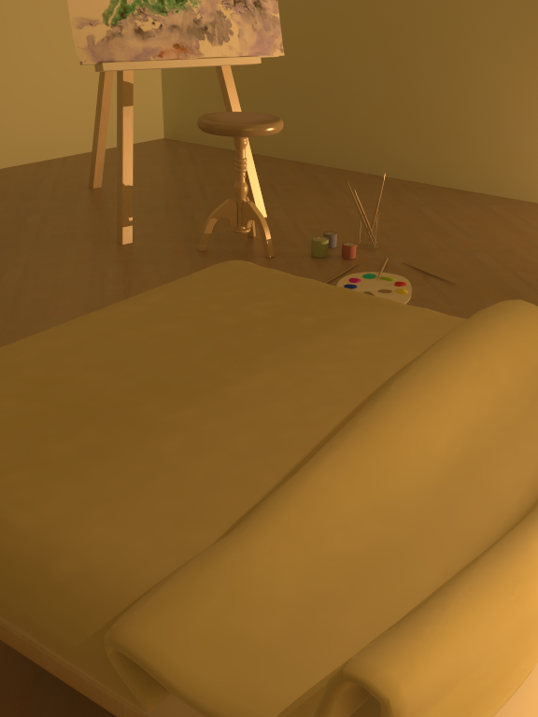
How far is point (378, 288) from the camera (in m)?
3.19
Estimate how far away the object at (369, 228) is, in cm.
364.9
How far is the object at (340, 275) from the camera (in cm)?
332.7
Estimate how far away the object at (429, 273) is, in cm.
337.5
